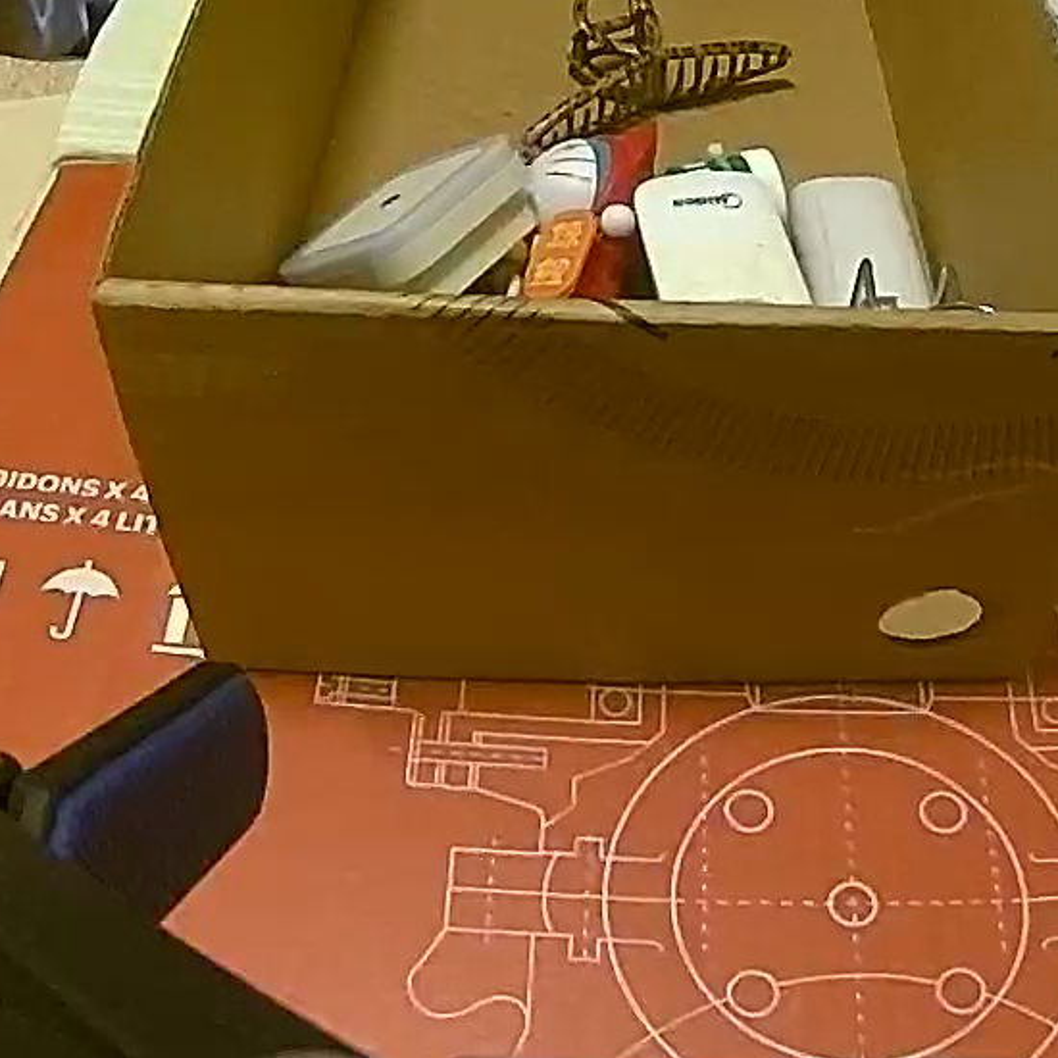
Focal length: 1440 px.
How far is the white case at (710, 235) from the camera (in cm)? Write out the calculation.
True span ≈ 4.2 cm
Opposite edges: (642, 233), (790, 238)
Apparent span = √((790 − 642)² + (238 − 233)²) = 148 px
Depth = focal length × true span ÷ apparent span = 1440 × 4.2 ÷ 148 = 40.9 cm
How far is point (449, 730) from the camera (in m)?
0.337
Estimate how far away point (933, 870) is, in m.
0.322
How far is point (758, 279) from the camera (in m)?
0.395
